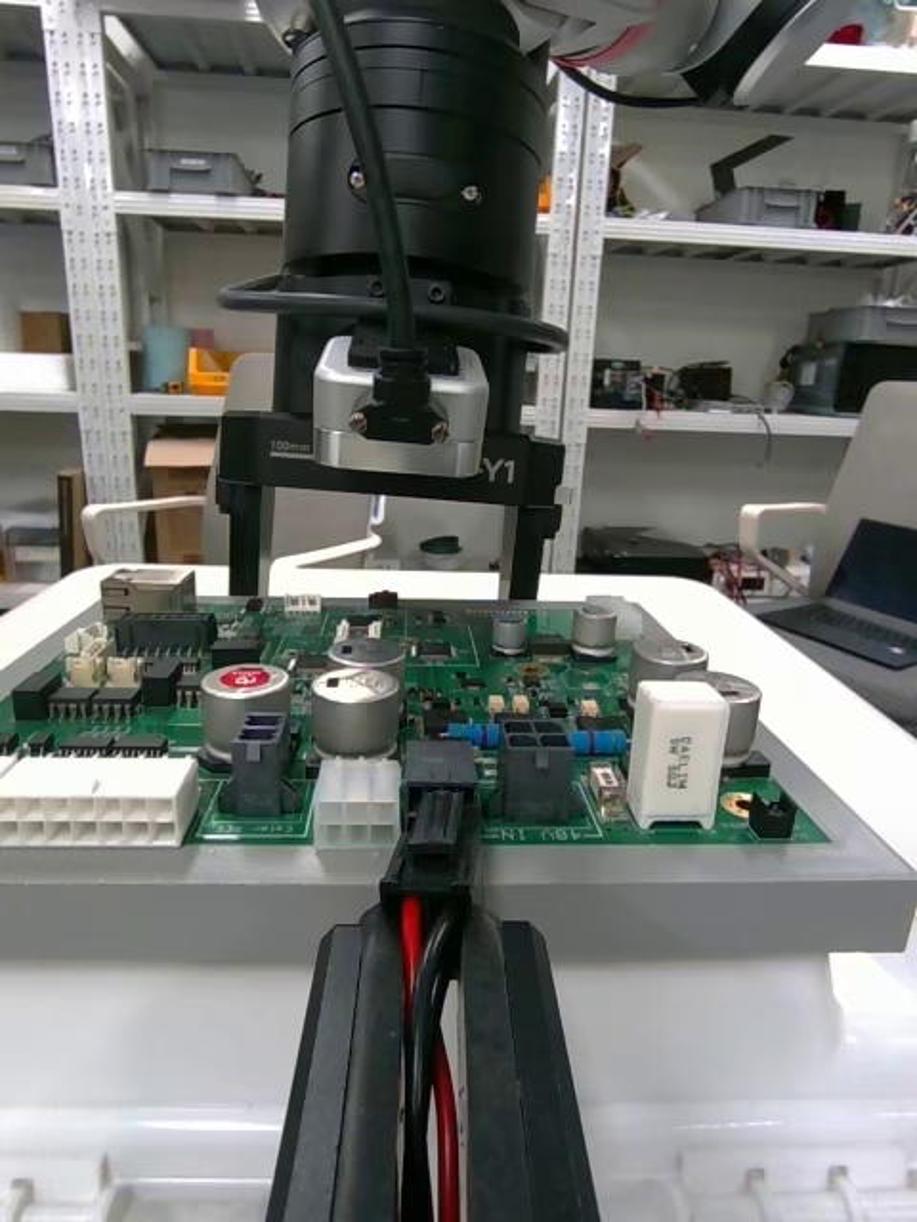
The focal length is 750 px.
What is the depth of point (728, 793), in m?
0.147
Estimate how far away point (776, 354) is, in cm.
275.5
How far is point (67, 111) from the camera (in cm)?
203.2
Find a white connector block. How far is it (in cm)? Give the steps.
Position in the image: (344, 804)
Edge pixels: (312, 803), (398, 803)
Size in the image = 398 - 312 = 86 px
Real size ≈ 1.5 cm
Distance = focal length * real size / size in the image = 750 * 1.5 / 86 = 13.1 cm
